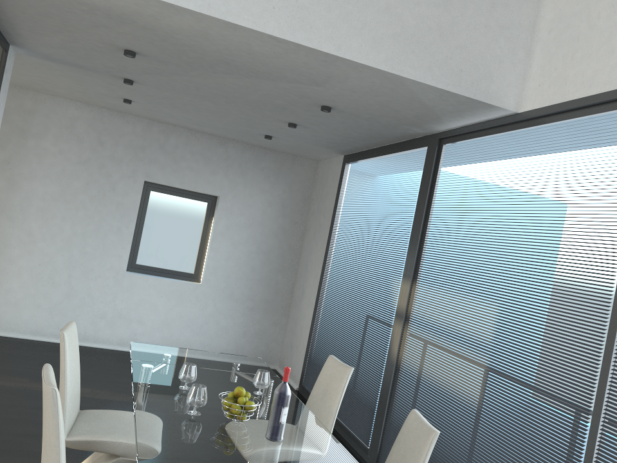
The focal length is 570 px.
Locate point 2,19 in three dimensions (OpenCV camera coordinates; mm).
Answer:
(-2036, -1410, 3818)

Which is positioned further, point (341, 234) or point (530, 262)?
point (341, 234)

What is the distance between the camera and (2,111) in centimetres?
465

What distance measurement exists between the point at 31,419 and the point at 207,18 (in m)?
3.08

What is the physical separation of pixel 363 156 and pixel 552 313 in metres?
3.24

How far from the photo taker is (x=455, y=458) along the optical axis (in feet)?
11.6

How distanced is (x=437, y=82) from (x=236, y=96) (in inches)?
73.6

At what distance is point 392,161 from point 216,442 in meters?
3.47

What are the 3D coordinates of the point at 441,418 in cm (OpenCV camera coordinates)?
(88, 123, 376)

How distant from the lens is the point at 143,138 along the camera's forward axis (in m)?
6.65

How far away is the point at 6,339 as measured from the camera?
242 inches

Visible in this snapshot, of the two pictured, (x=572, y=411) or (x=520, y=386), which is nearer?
(x=572, y=411)

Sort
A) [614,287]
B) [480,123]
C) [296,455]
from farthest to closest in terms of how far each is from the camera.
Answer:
[480,123] → [614,287] → [296,455]

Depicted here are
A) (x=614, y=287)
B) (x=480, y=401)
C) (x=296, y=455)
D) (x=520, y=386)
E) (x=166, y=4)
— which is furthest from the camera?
(x=480, y=401)

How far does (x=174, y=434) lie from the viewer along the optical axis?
2.38 metres

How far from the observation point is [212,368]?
143 inches

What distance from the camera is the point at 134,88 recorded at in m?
5.14

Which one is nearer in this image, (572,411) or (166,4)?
(572,411)

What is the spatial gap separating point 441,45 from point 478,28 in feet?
0.93

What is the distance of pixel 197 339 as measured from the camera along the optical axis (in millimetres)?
6929

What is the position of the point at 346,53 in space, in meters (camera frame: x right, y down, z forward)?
(0.22, -1.01, 3.24)

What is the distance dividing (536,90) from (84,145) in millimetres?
4913

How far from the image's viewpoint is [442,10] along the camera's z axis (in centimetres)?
342
